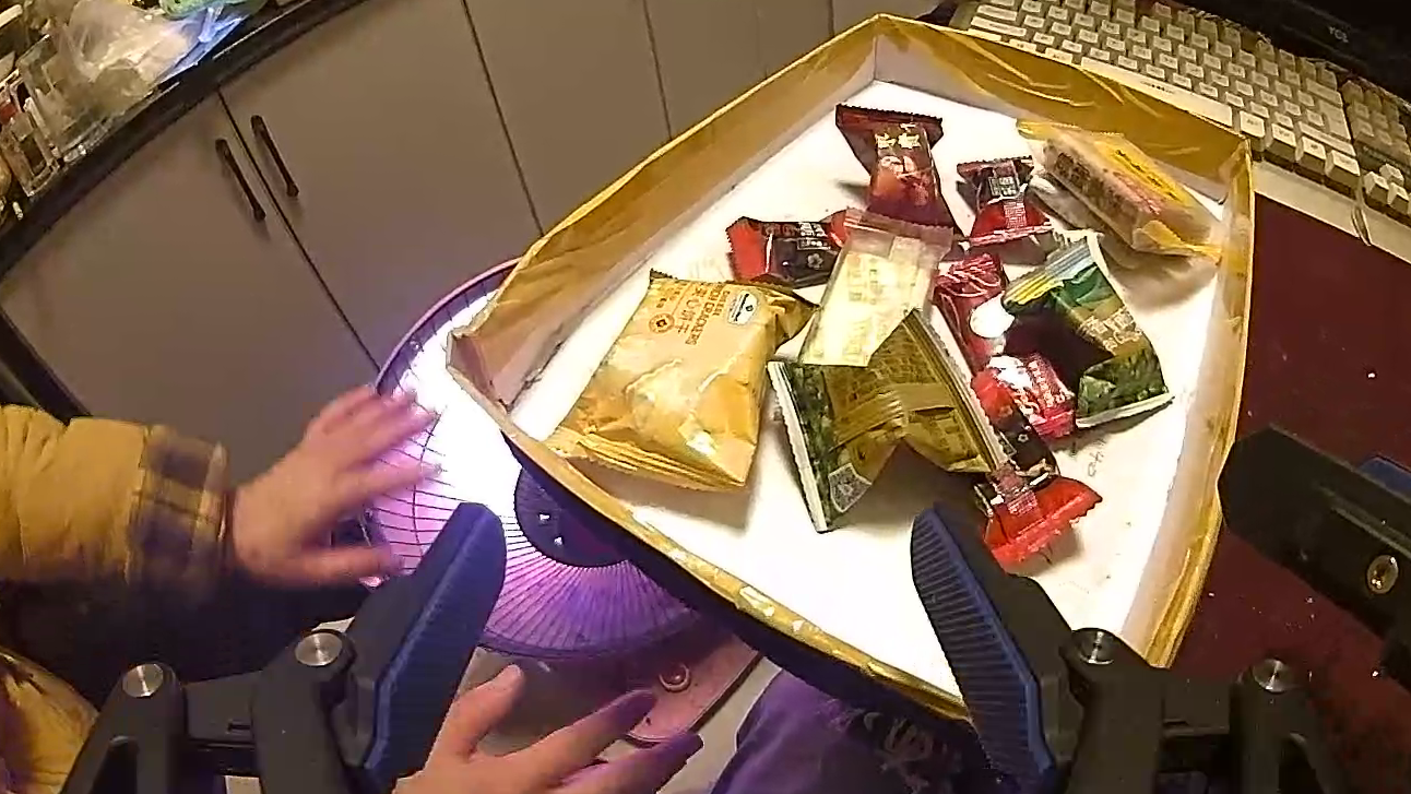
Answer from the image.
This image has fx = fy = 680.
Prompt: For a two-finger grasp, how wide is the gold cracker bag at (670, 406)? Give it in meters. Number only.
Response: 0.049

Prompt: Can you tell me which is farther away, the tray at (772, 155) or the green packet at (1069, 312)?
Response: tray

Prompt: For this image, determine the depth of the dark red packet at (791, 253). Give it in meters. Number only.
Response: 0.257

